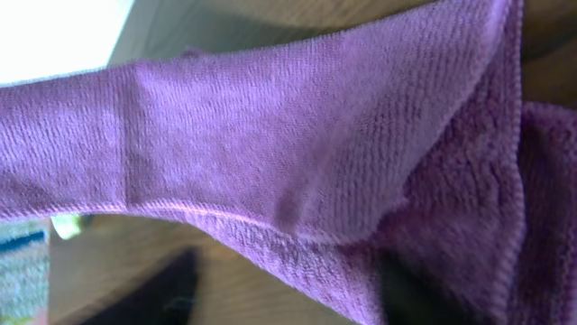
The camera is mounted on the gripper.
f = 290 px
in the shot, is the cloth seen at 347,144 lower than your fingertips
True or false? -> False.
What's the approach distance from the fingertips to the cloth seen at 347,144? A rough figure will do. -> About 3 cm.
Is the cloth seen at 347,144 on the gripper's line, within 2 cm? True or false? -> False.
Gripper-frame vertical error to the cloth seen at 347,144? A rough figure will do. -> 3 cm up.
